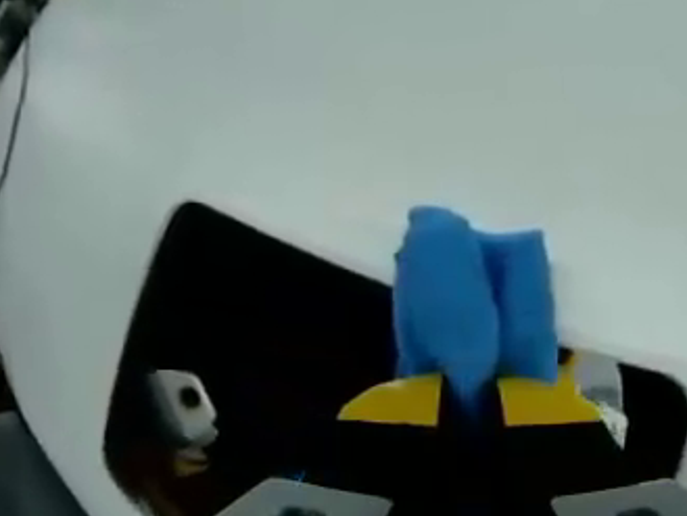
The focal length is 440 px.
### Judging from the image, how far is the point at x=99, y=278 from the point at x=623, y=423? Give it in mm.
260 mm

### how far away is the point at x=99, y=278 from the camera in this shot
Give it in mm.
233 mm

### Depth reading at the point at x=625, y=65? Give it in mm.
131 mm

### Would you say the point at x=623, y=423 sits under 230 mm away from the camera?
yes

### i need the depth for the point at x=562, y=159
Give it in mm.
137 mm

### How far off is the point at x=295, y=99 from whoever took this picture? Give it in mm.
196 mm

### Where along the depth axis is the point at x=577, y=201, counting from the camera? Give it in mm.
132 mm

